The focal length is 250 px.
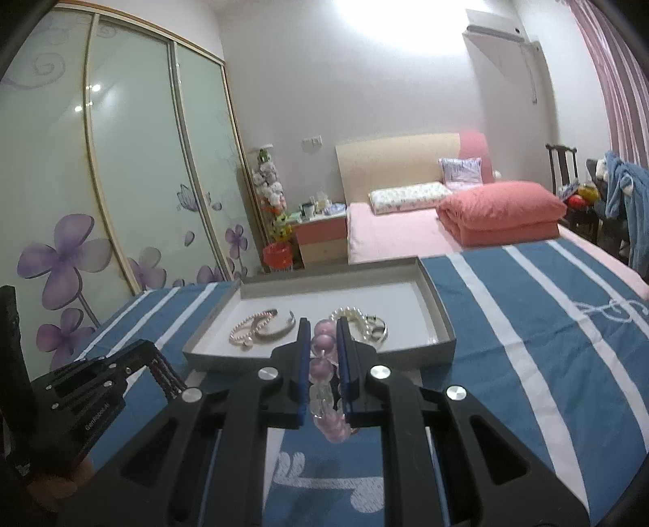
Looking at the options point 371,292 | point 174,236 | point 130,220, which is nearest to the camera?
point 371,292

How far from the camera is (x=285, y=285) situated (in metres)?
0.438

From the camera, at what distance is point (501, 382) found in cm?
17.6

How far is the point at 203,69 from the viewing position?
56.81 inches

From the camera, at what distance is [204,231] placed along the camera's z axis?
156.2 cm

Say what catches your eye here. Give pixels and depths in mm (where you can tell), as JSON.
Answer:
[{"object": "grey tray", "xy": [440, 312], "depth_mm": 268}, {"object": "pink bead bracelet", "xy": [325, 377]}]

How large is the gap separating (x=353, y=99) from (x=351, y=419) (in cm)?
239.8

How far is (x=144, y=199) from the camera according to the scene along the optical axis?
1.026 meters

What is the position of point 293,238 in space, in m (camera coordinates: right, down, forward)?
(-0.272, -0.240, 2.248)

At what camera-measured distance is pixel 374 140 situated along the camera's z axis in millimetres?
2006

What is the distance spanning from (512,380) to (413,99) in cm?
239.8

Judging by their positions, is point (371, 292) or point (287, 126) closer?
point (371, 292)

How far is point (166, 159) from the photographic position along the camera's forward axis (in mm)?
1189

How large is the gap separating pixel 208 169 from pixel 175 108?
1.793 feet

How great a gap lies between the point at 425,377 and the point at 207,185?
179.8cm

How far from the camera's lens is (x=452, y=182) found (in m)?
1.889

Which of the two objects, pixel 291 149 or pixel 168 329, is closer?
pixel 168 329

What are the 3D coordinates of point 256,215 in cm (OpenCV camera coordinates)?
(-65.7, -48.6, 235.9)
